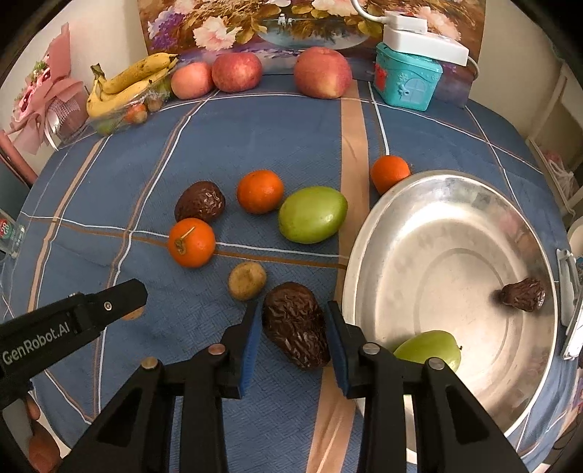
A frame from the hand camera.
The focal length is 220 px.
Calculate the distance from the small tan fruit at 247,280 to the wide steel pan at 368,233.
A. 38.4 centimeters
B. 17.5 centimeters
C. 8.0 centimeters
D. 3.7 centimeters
C.
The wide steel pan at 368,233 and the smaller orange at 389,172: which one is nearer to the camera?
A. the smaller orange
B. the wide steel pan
B.
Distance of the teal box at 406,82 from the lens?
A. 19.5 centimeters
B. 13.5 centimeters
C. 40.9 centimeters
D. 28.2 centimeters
A.
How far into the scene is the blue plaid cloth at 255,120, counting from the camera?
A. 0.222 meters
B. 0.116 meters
A.
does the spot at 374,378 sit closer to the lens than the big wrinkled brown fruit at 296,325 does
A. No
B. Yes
B.
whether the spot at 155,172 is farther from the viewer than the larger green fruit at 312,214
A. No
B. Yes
B.
